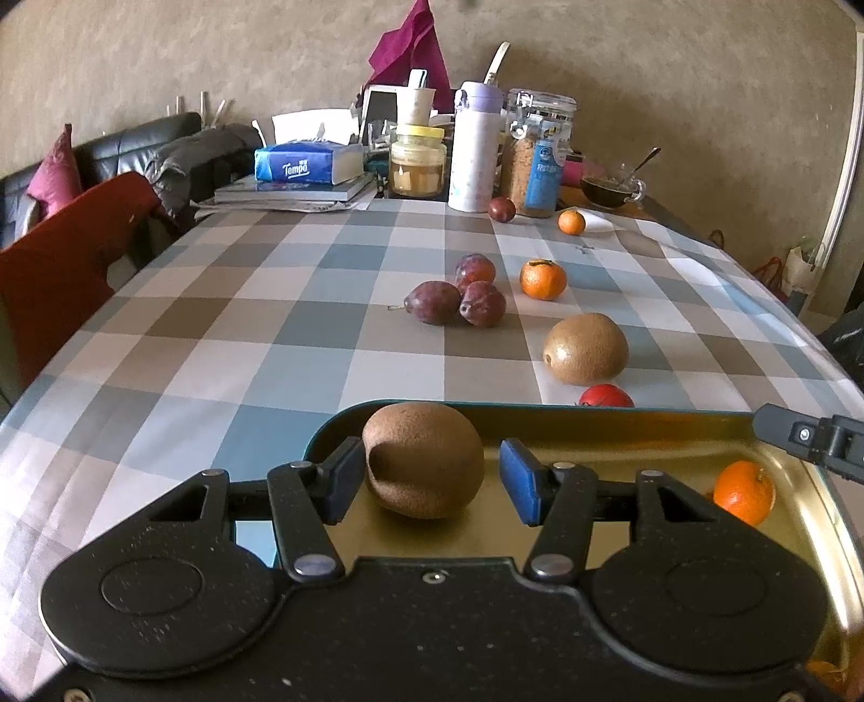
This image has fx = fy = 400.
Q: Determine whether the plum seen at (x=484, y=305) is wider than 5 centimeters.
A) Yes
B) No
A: B)
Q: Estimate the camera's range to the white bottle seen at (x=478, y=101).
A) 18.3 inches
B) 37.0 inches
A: A)
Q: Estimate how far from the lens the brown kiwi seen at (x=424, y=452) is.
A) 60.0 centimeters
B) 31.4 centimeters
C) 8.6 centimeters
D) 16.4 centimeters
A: D)
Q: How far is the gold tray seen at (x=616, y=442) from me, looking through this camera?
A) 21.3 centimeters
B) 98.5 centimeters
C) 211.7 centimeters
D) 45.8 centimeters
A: A)
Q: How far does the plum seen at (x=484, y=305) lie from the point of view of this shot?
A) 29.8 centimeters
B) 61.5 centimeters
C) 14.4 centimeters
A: A)
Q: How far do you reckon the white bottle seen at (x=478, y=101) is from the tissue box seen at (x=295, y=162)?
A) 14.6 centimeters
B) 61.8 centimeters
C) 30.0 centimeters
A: C)
